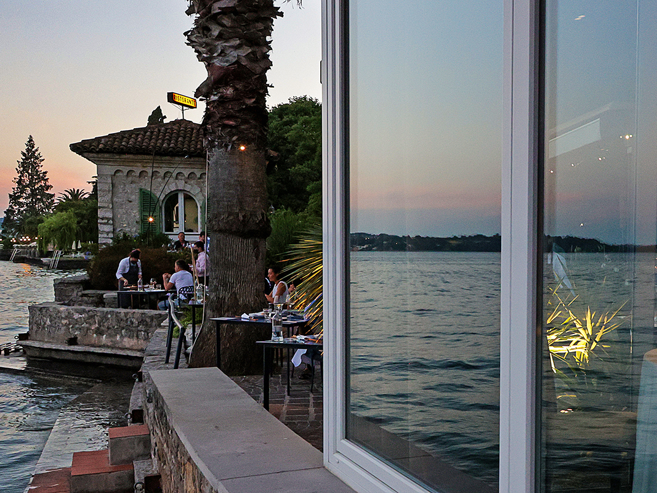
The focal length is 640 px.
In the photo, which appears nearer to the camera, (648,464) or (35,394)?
(648,464)

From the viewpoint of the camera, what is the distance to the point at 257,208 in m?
6.96

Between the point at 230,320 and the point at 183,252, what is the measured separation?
11579mm

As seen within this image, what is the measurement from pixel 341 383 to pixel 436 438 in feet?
1.98

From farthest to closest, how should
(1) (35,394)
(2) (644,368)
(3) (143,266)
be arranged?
(3) (143,266) → (1) (35,394) → (2) (644,368)

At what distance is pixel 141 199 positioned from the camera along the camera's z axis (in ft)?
72.2

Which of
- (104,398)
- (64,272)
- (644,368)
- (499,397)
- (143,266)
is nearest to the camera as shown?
(644,368)

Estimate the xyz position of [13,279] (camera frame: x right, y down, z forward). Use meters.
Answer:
(-24.53, 2.56, 49.64)

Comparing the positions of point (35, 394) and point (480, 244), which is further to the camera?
point (35, 394)

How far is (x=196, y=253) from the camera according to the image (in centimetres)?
1401

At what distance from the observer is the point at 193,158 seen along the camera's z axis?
23.0 m

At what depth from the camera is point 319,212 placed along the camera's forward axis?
18077 millimetres

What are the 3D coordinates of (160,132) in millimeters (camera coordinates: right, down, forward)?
(-6202, -4191, 23557)

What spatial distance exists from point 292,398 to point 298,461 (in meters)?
3.52

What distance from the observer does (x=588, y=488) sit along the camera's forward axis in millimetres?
1265

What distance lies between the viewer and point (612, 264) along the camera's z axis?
1222 mm

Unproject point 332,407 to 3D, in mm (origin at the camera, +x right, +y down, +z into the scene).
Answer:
(14, 593, 2363)

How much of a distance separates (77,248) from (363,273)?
61091 mm

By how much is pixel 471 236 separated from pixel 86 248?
26.7m

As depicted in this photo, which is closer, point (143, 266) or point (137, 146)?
point (143, 266)

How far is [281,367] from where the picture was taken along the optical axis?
25.3ft

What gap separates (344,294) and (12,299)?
37.7 metres

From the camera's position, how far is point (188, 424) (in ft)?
10.8
